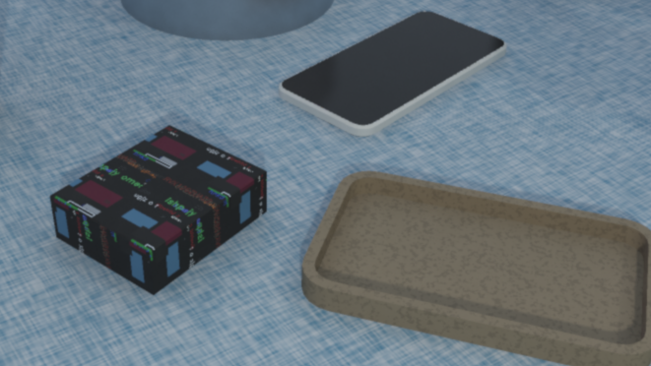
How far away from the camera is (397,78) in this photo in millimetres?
630

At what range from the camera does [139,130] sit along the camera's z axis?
58.5 centimetres

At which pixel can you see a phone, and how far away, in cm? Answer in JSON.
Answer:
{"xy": [391, 72], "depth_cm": 63.6}

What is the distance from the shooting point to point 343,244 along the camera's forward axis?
500 mm

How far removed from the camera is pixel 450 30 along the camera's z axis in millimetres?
687

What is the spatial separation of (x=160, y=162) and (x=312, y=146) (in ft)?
0.35

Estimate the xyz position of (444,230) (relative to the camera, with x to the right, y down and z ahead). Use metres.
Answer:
(0.062, 0.025, 0.512)

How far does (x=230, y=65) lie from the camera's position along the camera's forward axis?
654 mm

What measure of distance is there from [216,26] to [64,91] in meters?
0.12

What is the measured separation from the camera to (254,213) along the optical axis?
0.51 metres

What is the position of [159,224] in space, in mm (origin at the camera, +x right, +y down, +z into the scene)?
(-80, 20, 467)

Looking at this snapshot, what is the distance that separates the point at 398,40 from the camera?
672 mm

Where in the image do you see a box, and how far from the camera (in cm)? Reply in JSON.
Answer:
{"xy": [160, 207], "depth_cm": 47.8}

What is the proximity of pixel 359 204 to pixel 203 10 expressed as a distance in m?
0.22

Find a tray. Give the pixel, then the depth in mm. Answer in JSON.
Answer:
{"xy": [489, 272], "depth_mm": 486}

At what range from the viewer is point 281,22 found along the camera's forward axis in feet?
2.25
